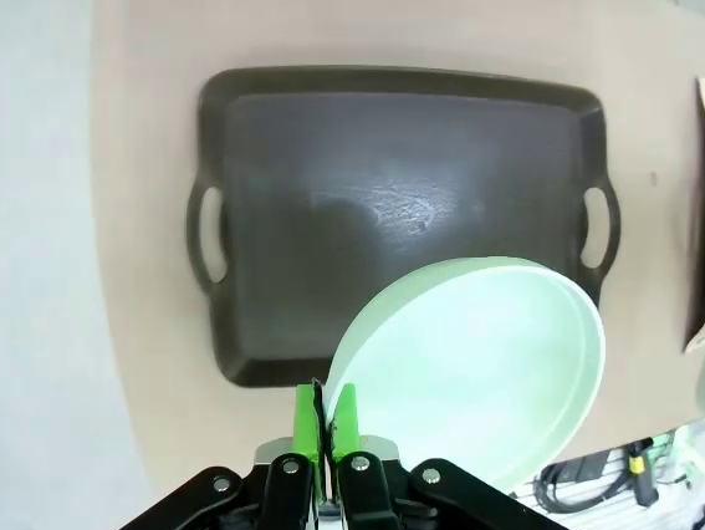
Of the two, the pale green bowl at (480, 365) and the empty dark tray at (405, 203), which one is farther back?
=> the empty dark tray
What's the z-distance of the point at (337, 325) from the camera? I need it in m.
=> roughly 0.429m
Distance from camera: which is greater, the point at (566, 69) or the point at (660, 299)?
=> the point at (660, 299)
